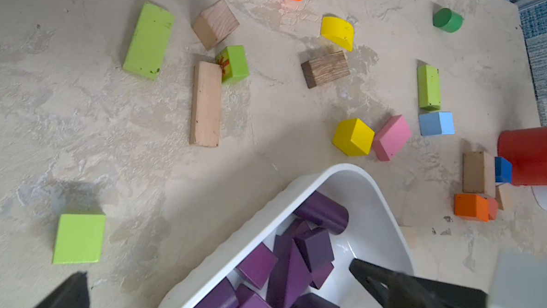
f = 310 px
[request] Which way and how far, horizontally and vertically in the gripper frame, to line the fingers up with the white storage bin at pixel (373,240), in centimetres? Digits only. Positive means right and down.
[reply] [14.0, 17.2]
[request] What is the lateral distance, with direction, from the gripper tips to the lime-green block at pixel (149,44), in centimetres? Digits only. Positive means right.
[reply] -7.9
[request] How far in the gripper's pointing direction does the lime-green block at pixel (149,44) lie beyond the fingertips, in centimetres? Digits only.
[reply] 20.2
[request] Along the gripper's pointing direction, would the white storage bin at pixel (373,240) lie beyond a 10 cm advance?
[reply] Yes.
